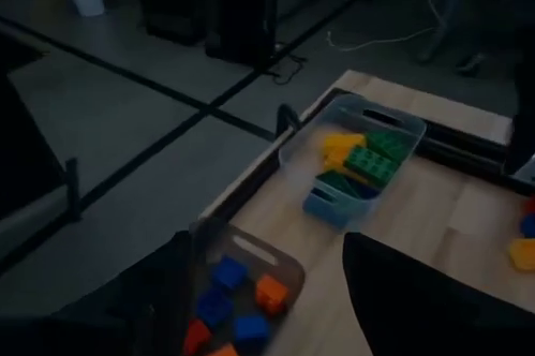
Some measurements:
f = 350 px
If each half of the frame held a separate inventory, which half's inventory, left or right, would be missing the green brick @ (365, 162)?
left
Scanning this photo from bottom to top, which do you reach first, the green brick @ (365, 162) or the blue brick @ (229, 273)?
the blue brick
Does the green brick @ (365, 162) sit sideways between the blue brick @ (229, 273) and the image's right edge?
yes
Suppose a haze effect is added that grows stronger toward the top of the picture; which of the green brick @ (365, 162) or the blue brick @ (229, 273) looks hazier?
the green brick
